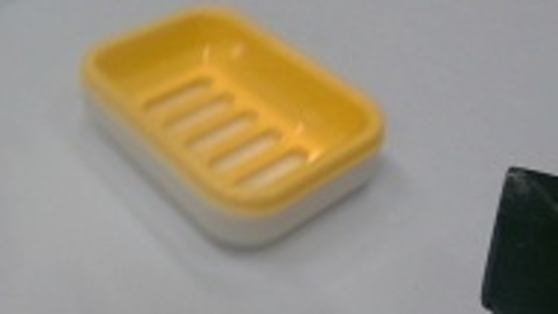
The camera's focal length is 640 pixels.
Say which is nearer to the lens: the spot at pixel column 209, row 16 or the spot at pixel column 51, row 306.
Answer:
The spot at pixel column 51, row 306
distance from camera to the spot at pixel column 447, row 151?
Answer:
33.6 cm
Please tell me the depth of the spot at pixel column 339, row 139 as seen from the camera.
Answer:
30.3 cm
Along the viewing direction, how far away is the spot at pixel column 48, row 107?
Answer:
32.4 cm
Tell me how far it is between the spot at pixel column 48, row 107 and the spot at pixel column 339, row 139.
Answer:
15.1 cm
What's the depth to the spot at pixel column 236, row 16?
Answer:
33.7 cm
How far away from the viewer does the spot at pixel column 336, row 63 sit?
Answer:
38.2 cm
